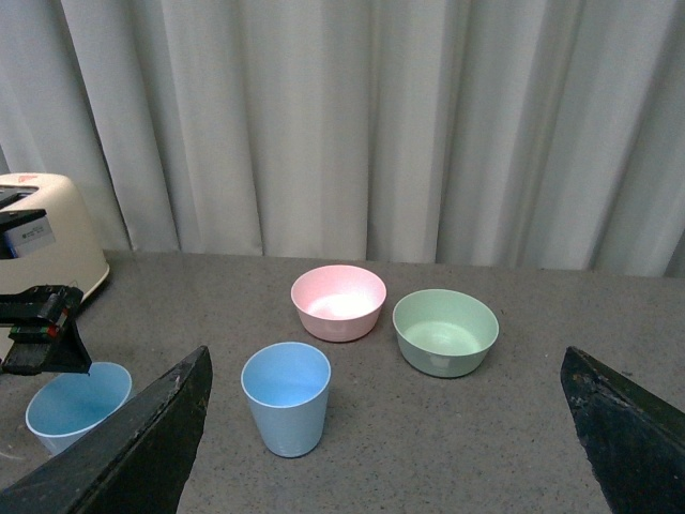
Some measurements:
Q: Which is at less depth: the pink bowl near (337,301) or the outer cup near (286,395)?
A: The outer cup
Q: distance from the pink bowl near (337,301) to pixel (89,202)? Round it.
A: ~17 in
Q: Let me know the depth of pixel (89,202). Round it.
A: ~26 in
